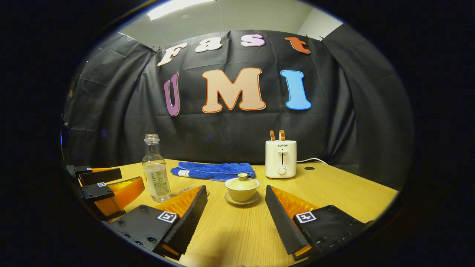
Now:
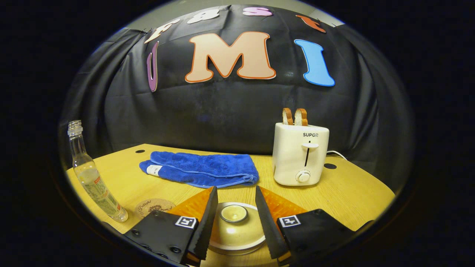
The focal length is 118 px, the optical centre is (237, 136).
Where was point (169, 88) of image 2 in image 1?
[187, 114]
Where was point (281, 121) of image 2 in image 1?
[269, 139]
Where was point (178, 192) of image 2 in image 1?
[205, 184]
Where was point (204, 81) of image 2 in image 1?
[216, 112]
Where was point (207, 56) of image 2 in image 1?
[217, 91]
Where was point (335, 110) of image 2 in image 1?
[312, 127]
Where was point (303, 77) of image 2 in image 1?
[285, 105]
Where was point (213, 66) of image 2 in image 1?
[222, 100]
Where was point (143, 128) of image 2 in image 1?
[162, 144]
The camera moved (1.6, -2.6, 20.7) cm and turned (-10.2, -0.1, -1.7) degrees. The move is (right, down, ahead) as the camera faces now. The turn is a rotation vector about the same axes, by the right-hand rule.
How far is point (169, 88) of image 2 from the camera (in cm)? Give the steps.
Same point in image 1: (187, 114)
Lens distortion: too large to triangulate
Depth by eye: about 45.6 cm
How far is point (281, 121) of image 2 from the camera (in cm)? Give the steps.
Same point in image 1: (269, 139)
Lens distortion: small
Without the rotation = (269, 139) rotated by (10.2, 0.1, 1.7) degrees = (270, 119)
Shift in x = 270 - 281 = -11 px
Pixels from centre = 270 - 237 = 33 px
Depth = (focal length * move right - pixels from centre * move ahead) / shift = (118 * 1.6 - 33 * 20.7) / (-11) = (188.8 - 683.1) / (-11) = -494.3 / (-11) = 44.9 cm
